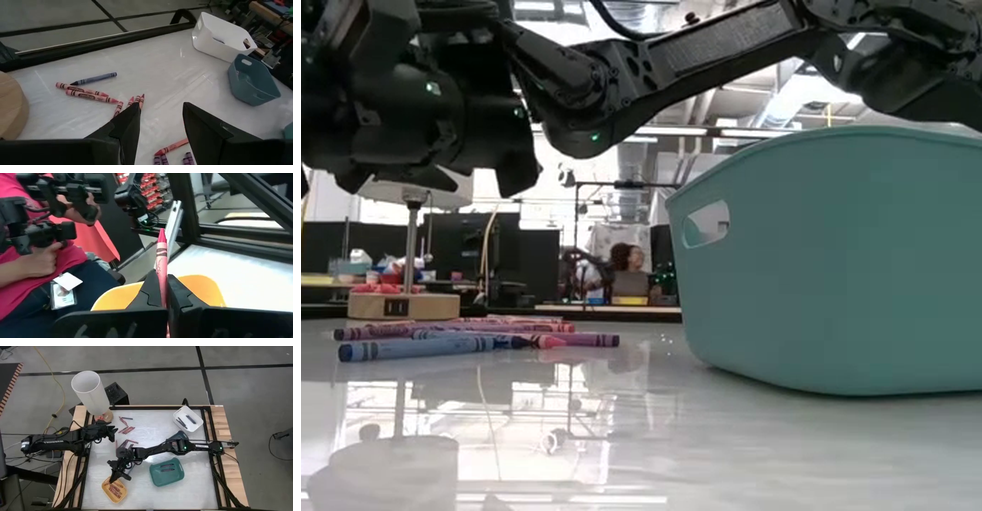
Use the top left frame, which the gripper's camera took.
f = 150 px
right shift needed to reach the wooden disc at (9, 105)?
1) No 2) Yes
1)
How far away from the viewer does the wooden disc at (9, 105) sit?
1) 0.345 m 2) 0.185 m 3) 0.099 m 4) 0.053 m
2)
